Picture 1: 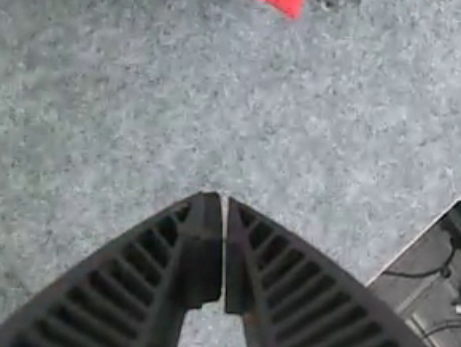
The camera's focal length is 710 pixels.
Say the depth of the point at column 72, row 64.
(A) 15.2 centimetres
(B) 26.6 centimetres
(B) 26.6 centimetres
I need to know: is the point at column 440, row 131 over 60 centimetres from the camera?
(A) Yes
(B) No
(B) No
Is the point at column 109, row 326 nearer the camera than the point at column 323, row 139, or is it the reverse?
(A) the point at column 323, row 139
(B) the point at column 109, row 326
(B) the point at column 109, row 326
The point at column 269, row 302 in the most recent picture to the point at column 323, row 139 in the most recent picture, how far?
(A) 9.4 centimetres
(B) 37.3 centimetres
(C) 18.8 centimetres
(C) 18.8 centimetres
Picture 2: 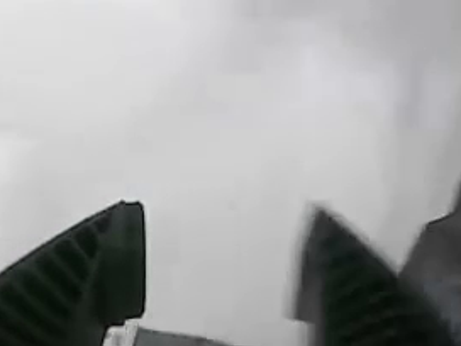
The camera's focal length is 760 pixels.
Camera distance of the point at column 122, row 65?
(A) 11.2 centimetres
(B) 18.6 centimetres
(B) 18.6 centimetres
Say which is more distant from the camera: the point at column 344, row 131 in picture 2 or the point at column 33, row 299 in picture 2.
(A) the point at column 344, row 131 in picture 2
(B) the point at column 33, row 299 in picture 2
(A) the point at column 344, row 131 in picture 2
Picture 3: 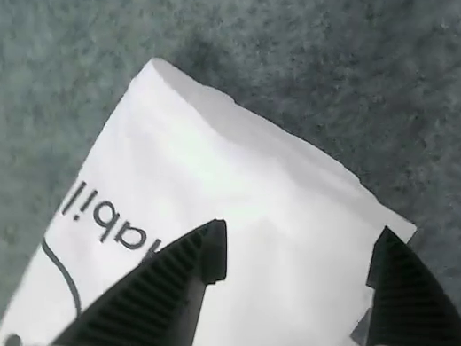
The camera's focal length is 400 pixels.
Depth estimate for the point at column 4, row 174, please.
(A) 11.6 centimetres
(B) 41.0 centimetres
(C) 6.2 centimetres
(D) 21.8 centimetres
(D) 21.8 centimetres
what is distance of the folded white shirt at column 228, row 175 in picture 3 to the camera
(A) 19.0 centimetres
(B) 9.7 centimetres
(A) 19.0 centimetres
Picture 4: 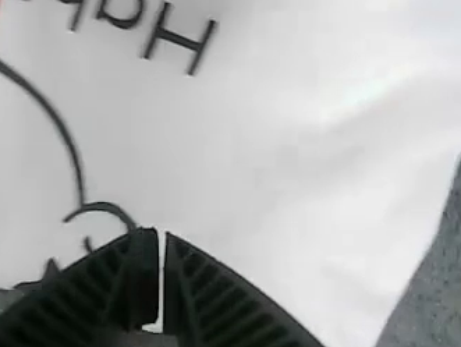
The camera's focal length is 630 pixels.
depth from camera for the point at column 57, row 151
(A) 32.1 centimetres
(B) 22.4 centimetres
(B) 22.4 centimetres
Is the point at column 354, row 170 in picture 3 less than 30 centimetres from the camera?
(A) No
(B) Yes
(B) Yes
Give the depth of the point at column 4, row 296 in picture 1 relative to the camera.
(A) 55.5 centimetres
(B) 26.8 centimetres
(B) 26.8 centimetres
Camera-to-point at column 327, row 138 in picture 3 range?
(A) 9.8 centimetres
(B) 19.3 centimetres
(B) 19.3 centimetres
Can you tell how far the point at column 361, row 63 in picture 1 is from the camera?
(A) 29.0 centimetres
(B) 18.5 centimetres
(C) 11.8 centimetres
(A) 29.0 centimetres
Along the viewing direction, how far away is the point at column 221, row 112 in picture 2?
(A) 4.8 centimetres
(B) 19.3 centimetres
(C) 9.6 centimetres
(B) 19.3 centimetres
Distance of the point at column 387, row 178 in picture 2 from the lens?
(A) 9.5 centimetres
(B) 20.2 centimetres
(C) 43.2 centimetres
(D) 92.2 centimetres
(B) 20.2 centimetres
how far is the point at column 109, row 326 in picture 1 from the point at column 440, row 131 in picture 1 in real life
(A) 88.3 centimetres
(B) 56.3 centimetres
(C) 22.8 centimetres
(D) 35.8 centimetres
(C) 22.8 centimetres
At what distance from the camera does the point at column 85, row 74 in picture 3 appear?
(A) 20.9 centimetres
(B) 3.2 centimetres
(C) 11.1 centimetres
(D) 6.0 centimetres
(A) 20.9 centimetres
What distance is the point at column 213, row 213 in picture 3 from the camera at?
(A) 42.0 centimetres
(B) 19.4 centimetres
(B) 19.4 centimetres
